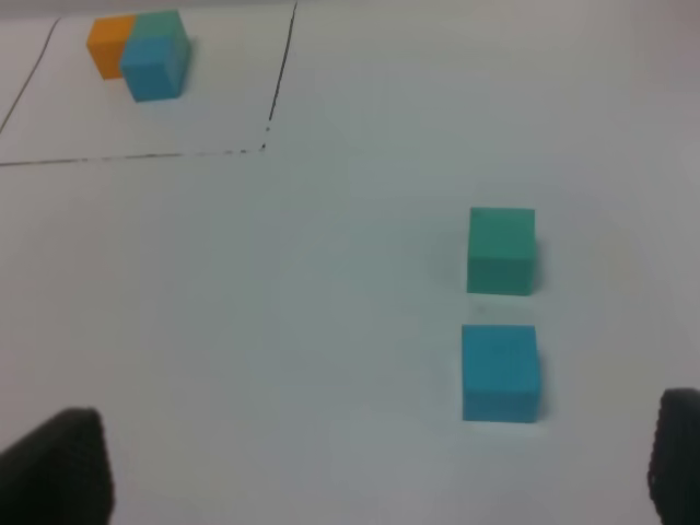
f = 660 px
**Question:** Is the sky-blue cube at (501,371) farther from the gripper's fingertips than 4 inches, taking the shortest straight path?
**Answer:** yes

**Question:** What camera-frame translation would place the teal-green cube at (503,249) exactly where the sky-blue cube at (501,371) is (left/right, up/down, forward/back)? I need it in inches.
**Answer:** left by 0.5 inches, down by 2.6 inches and back by 2.0 inches

